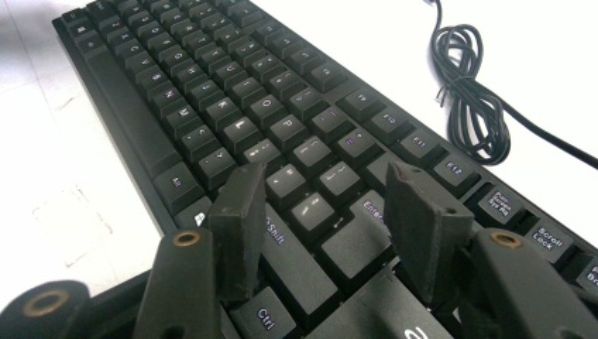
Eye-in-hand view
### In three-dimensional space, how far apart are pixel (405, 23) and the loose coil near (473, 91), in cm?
The distance from pixel (405, 23) to the loose coil near (473, 91) is 9.6 centimeters.

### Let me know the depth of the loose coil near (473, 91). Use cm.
The distance from the camera to the loose coil near (473, 91) is 17.2 centimeters.

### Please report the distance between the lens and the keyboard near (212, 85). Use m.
The keyboard near (212, 85) appears at a camera distance of 0.172 meters.

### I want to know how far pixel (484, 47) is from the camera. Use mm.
The camera is separated from pixel (484, 47) by 217 millimeters.

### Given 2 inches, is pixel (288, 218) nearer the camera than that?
No.

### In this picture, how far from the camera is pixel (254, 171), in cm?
The distance between the lens and pixel (254, 171) is 9.4 centimeters.

